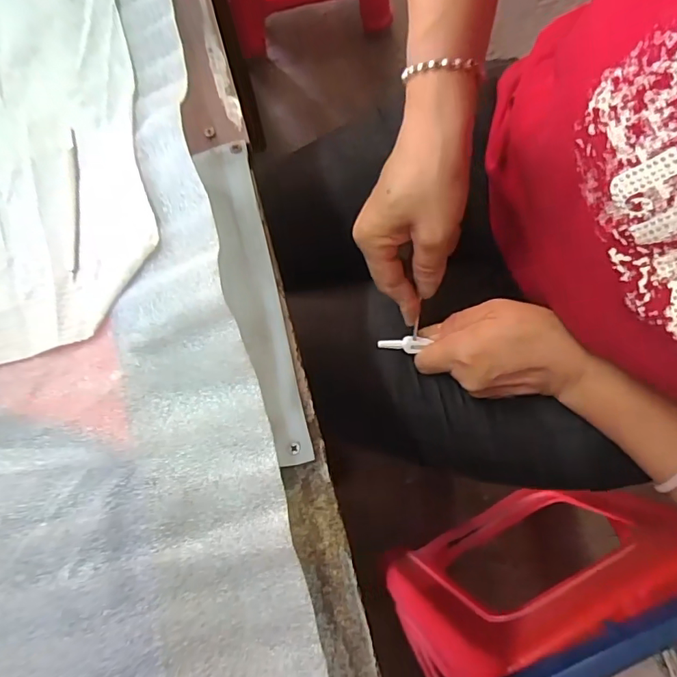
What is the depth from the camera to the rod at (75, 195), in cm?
30.9
